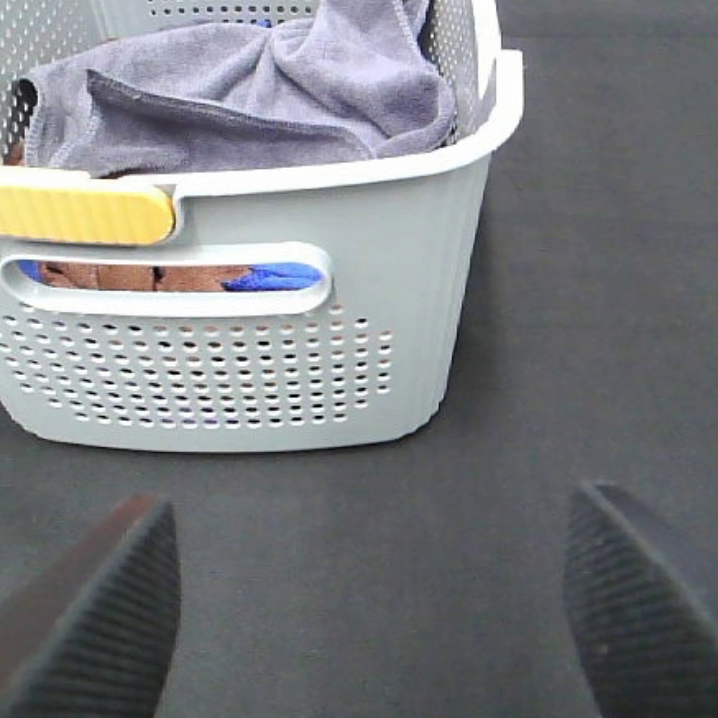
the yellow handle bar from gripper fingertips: 7.9 inches.
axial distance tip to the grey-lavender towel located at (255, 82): 16.7 inches.
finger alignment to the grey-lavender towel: Left: 2.4 inches / up: 1.5 inches.
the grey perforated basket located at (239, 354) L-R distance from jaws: Left: 2.0 inches.
